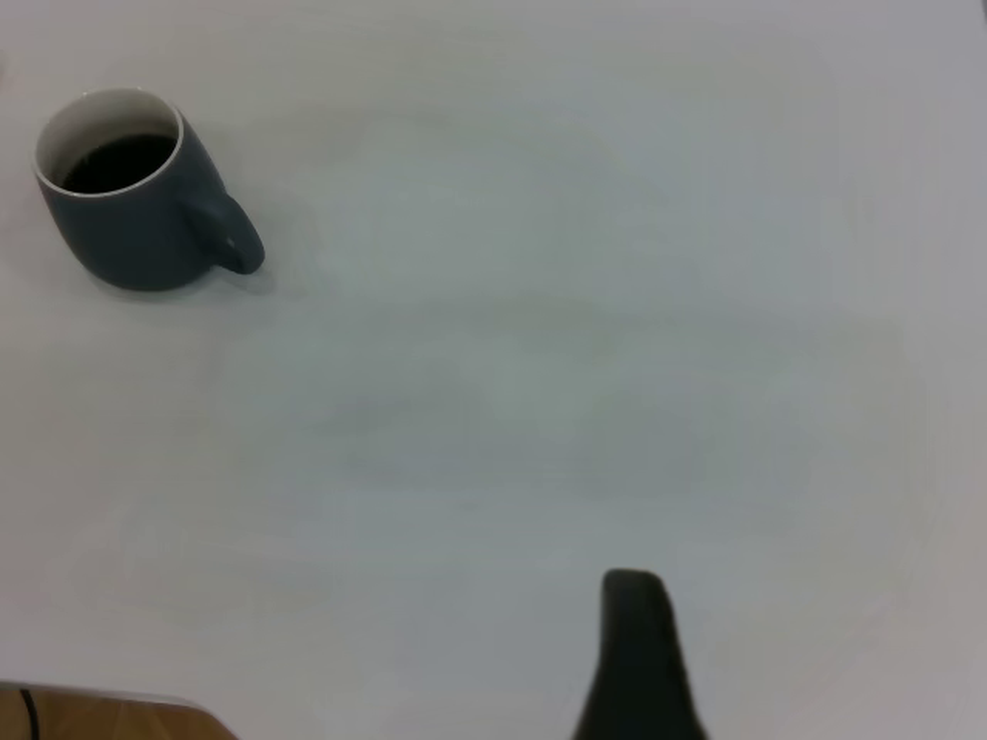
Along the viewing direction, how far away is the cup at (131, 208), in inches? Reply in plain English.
In camera coordinates, the cup at (131, 208) has a depth of 19.8 inches.
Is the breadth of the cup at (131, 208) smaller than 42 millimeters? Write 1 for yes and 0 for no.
0
